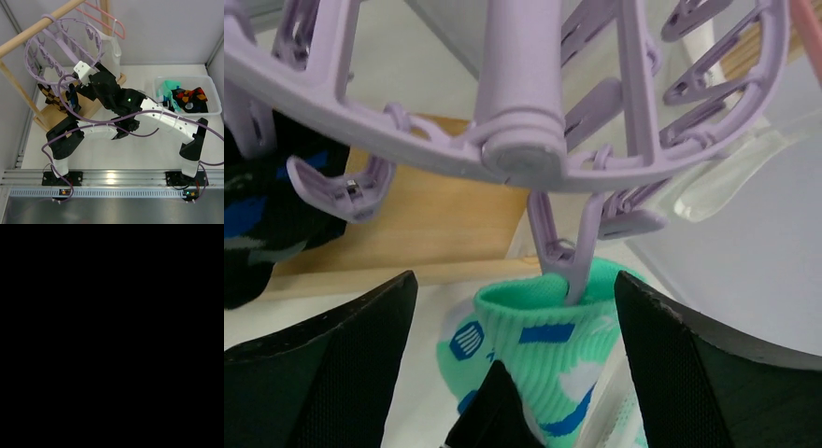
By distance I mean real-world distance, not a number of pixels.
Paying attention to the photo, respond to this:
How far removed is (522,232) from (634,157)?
1.428ft

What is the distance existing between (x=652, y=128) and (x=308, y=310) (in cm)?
42.9

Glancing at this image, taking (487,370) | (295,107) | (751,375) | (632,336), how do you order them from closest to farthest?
(751,375), (295,107), (632,336), (487,370)

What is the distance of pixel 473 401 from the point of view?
0.966ft

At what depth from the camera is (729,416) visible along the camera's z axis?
2.70 inches

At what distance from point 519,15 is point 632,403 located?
548 mm

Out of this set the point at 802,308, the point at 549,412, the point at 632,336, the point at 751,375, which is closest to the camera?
the point at 751,375

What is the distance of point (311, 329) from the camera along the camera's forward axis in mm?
86

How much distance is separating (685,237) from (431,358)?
475mm

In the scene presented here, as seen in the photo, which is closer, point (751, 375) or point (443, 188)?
point (751, 375)

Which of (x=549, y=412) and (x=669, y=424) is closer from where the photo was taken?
(x=669, y=424)

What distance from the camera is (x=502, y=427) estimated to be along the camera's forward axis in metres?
0.274

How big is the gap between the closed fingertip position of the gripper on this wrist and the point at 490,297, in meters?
0.024

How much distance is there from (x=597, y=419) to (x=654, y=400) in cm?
50.4

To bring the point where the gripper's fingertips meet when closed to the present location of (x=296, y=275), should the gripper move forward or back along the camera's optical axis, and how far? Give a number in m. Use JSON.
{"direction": "forward", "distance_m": 0.230}

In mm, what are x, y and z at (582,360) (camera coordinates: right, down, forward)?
(29, 66, 180)

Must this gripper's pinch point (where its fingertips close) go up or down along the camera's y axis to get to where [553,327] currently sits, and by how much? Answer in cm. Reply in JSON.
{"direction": "down", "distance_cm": 2.4}

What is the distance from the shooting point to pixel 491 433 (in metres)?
0.273

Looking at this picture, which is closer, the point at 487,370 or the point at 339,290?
the point at 487,370

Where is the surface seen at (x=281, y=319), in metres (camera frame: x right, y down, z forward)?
(-0.267, 0.101, 0.400)

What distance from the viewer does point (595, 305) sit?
0.159 meters

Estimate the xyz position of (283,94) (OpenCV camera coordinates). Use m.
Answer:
(-0.058, -0.032, 0.088)

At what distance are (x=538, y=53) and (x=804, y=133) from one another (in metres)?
0.242

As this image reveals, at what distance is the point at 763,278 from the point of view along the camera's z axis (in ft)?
2.013

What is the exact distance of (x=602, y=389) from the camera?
56.6cm

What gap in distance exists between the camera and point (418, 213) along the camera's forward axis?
51.5 centimetres

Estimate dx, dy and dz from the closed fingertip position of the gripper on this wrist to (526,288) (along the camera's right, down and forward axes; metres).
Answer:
(0.005, 0.007, 0.017)
